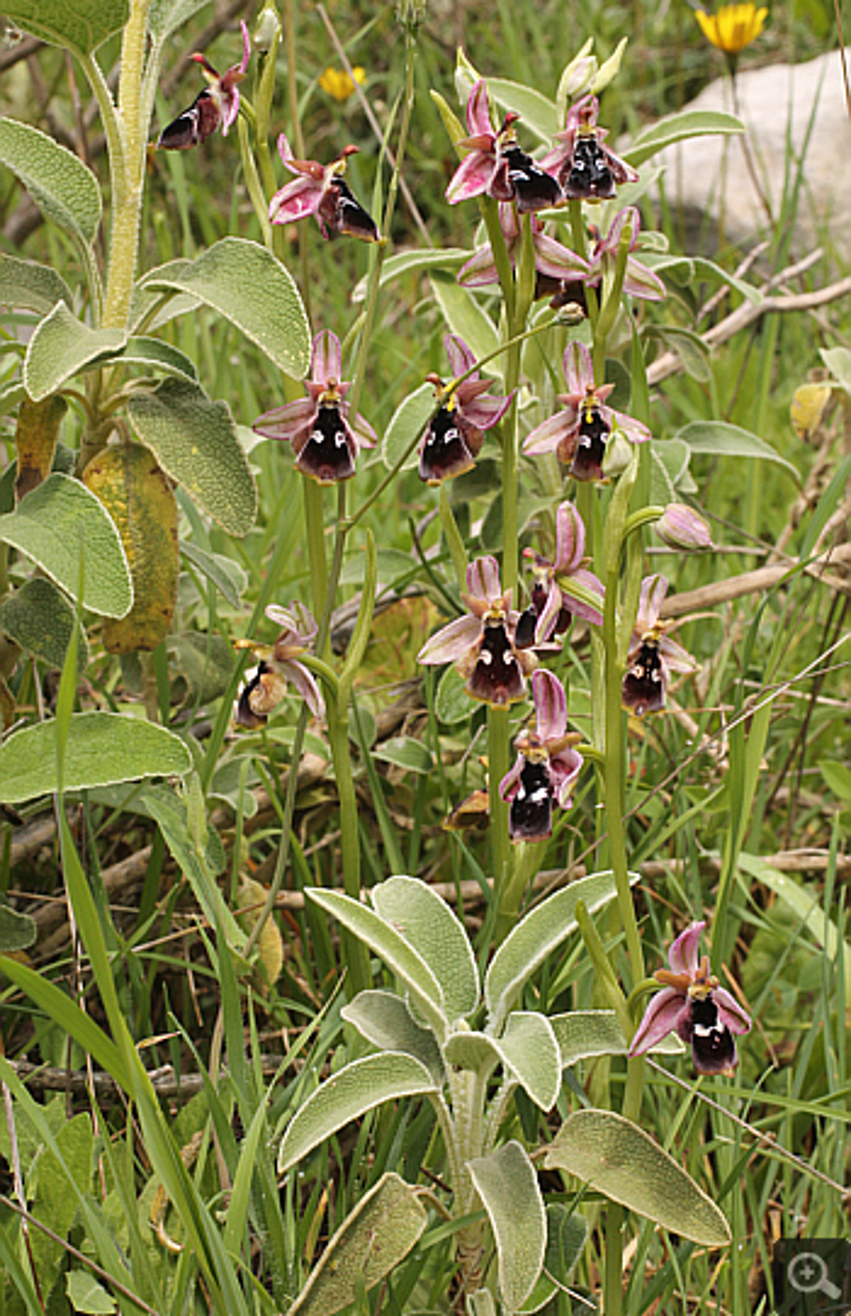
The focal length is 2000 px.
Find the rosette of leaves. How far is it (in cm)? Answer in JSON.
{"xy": [485, 1078], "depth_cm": 35.8}
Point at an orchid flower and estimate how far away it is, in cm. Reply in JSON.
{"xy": [540, 765], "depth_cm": 34.2}
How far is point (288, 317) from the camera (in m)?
0.364
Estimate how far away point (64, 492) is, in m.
0.387
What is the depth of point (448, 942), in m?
0.372
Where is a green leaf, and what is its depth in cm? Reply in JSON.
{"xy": [635, 1173], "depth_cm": 33.7}
